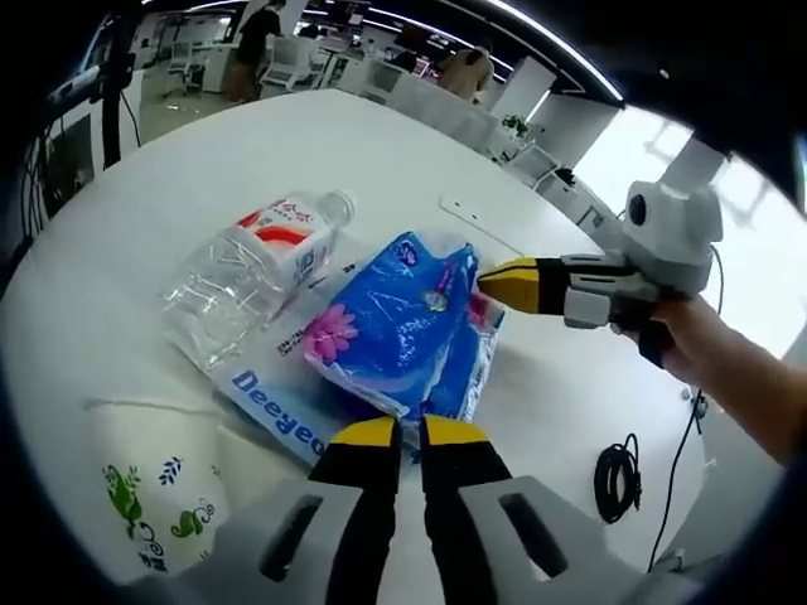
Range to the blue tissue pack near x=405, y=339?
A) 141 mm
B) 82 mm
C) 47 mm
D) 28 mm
A
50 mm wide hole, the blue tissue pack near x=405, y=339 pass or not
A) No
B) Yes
A
